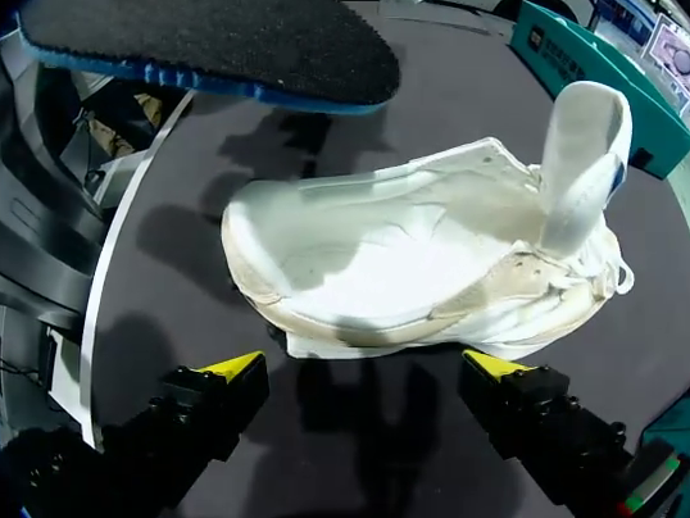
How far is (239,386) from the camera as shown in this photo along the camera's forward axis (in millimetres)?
85

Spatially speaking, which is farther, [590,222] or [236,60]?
[590,222]

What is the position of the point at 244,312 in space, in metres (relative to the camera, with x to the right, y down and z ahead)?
(-0.079, 0.041, 0.199)

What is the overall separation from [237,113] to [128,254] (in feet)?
0.731

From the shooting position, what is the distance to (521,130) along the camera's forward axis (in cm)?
26.5

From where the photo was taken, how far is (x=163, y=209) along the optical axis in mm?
250

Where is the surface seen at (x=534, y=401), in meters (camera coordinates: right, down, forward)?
(0.052, 0.040, 0.054)

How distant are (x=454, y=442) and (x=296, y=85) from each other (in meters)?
0.213

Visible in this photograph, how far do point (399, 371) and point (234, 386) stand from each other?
125mm

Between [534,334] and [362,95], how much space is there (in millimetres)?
158

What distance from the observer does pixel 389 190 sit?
0.432ft

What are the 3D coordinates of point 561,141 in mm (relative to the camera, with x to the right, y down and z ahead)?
(96, -54, 85)

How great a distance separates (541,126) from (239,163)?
393 mm

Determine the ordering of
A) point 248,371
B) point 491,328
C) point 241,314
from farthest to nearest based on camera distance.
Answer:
1. point 241,314
2. point 491,328
3. point 248,371

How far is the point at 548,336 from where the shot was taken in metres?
0.140

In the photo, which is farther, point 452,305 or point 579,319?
point 579,319

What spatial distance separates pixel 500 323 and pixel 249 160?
0.269 m

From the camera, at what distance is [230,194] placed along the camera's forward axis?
247 millimetres

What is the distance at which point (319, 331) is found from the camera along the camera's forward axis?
109 millimetres

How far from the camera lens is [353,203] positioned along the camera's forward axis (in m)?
0.137

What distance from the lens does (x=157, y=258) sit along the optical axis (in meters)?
0.226

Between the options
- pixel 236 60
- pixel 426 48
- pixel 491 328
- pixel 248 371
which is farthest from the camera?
pixel 426 48

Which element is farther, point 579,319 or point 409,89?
point 409,89
